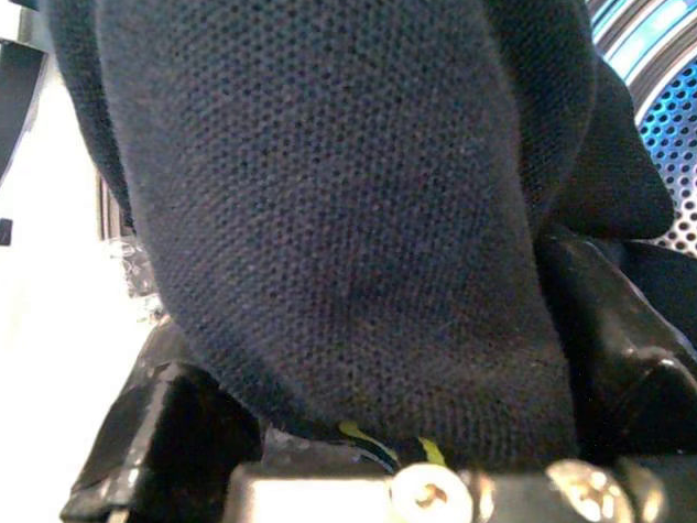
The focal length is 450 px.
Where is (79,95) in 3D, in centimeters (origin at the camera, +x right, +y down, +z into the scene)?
(-4.1, -2.5, 6.7)

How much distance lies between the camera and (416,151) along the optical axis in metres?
0.05

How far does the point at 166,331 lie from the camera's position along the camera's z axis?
0.06m

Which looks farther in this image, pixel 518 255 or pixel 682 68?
pixel 682 68

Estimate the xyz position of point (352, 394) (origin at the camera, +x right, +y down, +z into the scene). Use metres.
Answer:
(0.001, 0.016, 0.054)

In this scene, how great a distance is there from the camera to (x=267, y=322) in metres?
0.05

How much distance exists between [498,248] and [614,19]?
20.29 inches

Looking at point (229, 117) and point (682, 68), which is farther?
point (682, 68)

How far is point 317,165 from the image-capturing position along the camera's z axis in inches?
2.03

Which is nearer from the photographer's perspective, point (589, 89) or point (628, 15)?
point (589, 89)

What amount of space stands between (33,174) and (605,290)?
290mm

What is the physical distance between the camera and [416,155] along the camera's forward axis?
0.172 ft

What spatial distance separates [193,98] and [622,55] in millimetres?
535

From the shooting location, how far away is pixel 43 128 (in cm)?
24.8

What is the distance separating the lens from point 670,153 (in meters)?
0.48

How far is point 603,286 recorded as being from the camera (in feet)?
0.21

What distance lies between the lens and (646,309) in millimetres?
61

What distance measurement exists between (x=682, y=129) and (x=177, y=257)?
579 millimetres

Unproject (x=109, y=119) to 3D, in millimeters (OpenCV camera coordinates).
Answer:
(-36, -21, 66)

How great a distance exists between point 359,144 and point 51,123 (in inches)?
10.35
